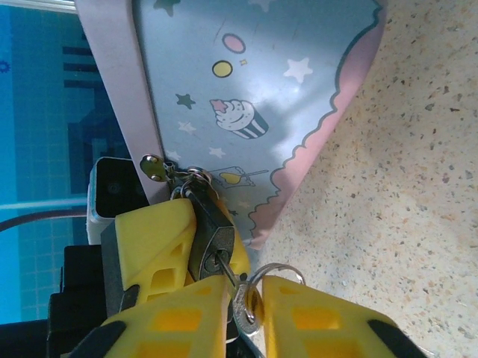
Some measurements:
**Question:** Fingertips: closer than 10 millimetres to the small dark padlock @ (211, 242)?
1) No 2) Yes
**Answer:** 1) No

